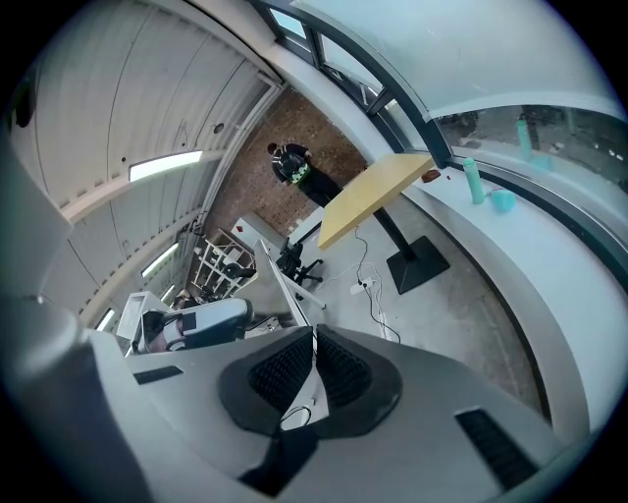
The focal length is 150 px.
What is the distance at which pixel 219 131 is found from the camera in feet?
5.46

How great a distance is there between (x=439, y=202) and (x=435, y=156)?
414 mm

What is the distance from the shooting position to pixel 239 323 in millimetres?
153

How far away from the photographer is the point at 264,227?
3580 mm

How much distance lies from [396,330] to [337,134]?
322.2cm

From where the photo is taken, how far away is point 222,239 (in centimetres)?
411.5

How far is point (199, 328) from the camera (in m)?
0.12

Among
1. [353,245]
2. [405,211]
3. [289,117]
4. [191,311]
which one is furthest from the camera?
[289,117]

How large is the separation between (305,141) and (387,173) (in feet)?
8.80

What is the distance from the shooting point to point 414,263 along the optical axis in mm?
1003

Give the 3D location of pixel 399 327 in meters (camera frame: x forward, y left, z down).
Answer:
(0.828, -0.562, 0.494)

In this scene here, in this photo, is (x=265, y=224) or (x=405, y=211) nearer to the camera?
(x=405, y=211)

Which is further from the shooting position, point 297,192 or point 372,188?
point 297,192

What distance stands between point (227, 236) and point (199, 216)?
974mm

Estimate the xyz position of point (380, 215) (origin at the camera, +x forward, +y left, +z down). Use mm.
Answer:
(865, -415, -227)

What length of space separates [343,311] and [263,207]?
3179 mm

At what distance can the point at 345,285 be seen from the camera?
4.955 feet

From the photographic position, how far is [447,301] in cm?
69.2

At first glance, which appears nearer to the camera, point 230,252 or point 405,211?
point 405,211

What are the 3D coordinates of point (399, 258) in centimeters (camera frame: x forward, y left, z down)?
(116.9, -74.0, 5.9)

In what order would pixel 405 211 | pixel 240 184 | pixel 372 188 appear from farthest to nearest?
pixel 240 184, pixel 405 211, pixel 372 188

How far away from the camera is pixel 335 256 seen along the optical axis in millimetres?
2047

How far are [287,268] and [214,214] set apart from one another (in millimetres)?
3405
